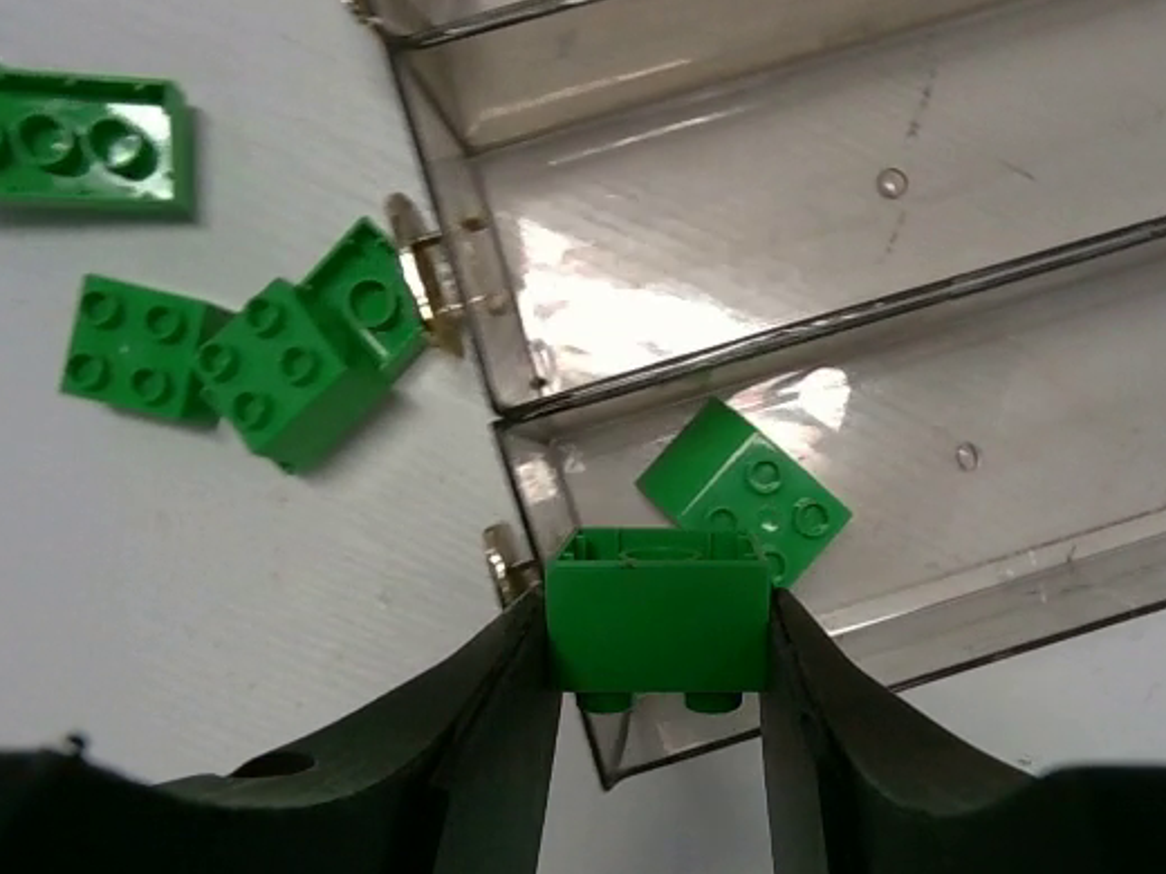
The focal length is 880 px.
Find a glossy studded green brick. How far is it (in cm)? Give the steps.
Position in the image: (140, 335)
Edge pixels: (135, 410), (164, 293)
Apparent span = √((164 - 135)² + (410 - 293)²) = 121 px
Real span ≈ 3.1 cm
Depth = focal length × real span / apparent span = 880 × 3.1 / 121 = 22.5 cm
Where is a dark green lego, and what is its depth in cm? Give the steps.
Position in the image: (68, 140)
Edge pixels: (83, 207), (93, 77)
Apparent span = √((93 - 83)² + (207 - 77)²) = 130 px
Real span ≈ 3.3 cm
Depth = focal length × real span / apparent span = 880 × 3.3 / 130 = 22.3 cm
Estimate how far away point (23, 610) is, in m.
0.239
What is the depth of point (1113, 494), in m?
0.245
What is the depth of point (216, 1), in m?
0.236
